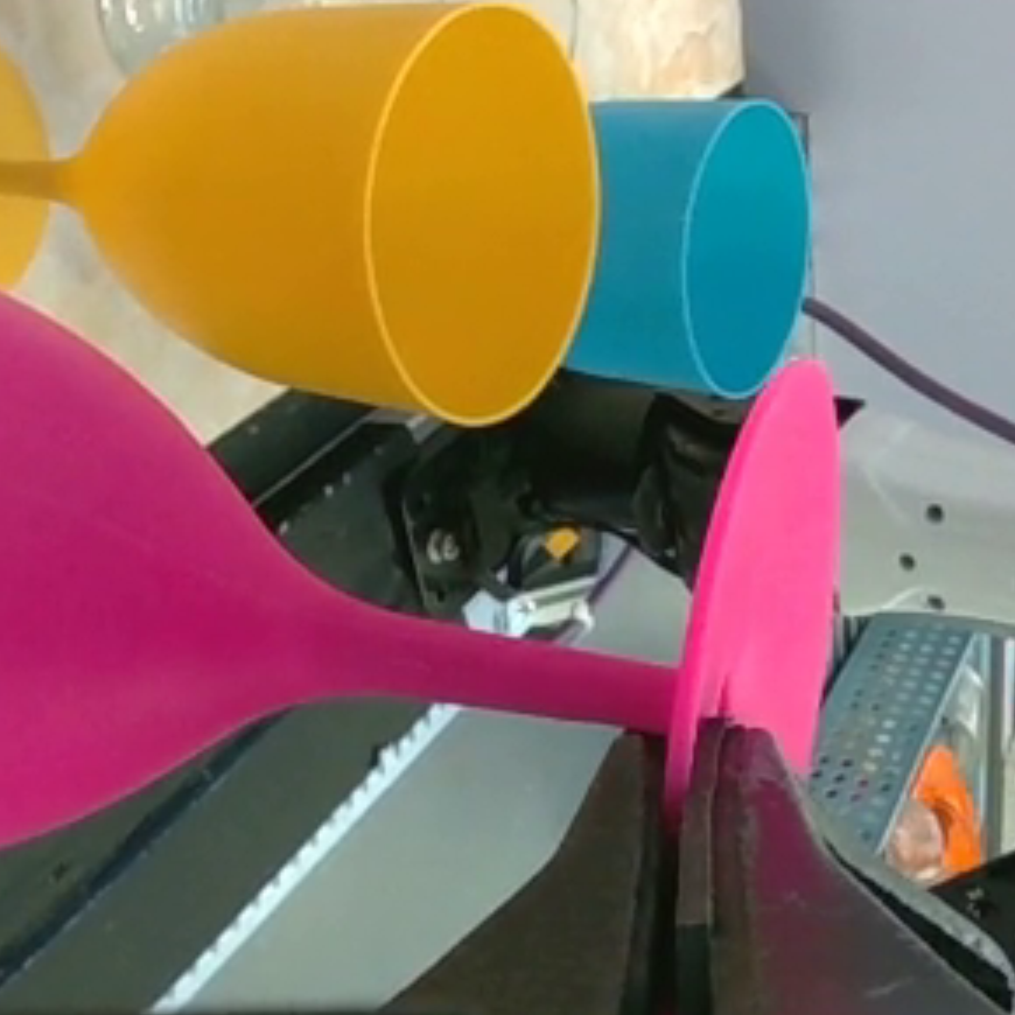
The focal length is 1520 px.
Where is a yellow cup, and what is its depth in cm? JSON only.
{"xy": [337, 169], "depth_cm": 26.8}
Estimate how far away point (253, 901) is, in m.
0.525
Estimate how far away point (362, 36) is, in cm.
27.8
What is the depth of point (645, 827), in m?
0.115
